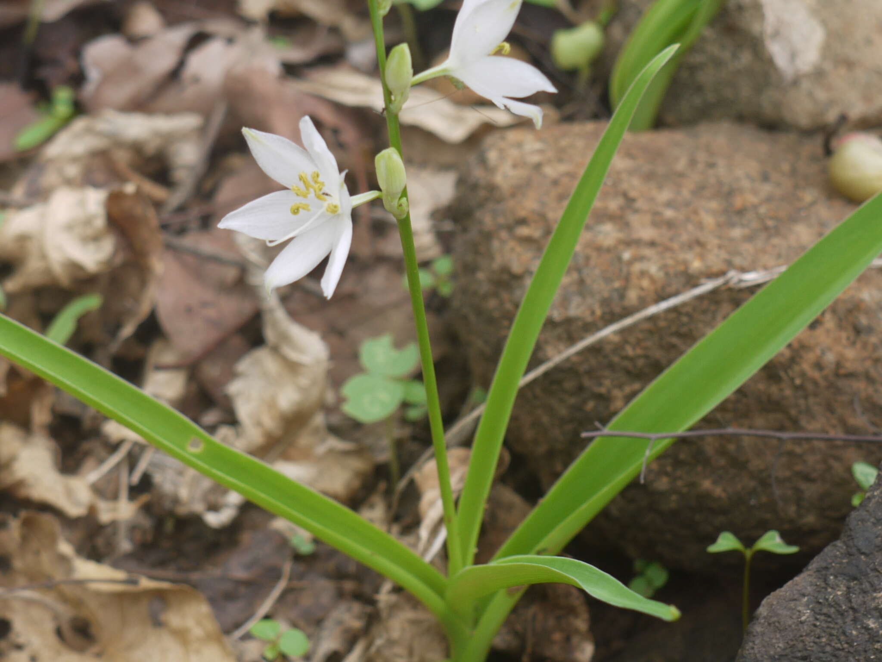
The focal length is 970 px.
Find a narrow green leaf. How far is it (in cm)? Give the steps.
Location: (539, 314)
Opposite edges: (465, 558), (673, 46)
Size in pixels = √((673 − 465)² + (558 − 46)²) = 553 px
True size ≈ 12.1 cm
Distance = focal length × true size ÷ size in pixels = 970 × 12.1 ÷ 553 = 21.2 cm
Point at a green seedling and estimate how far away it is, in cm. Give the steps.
Location: (386, 388)
Opposite edges: (383, 335), (392, 482)
Size in pixels = √((392 − 383)² + (482 − 335)²) = 147 px
True size ≈ 4.2 cm
Distance = focal length × true size ÷ size in pixels = 970 × 4.2 ÷ 147 = 27.7 cm
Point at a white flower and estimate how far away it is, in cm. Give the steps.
Location: (299, 207)
Opposite edges: (285, 138), (327, 297)
Size in pixels = √((327 − 285)² + (297 − 138)²) = 164 px
True size ≈ 3.1 cm
Distance = focal length × true size ÷ size in pixels = 970 × 3.1 ÷ 164 = 18.3 cm
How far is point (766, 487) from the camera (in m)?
0.236
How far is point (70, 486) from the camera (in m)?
0.285
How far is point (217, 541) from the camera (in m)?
0.282
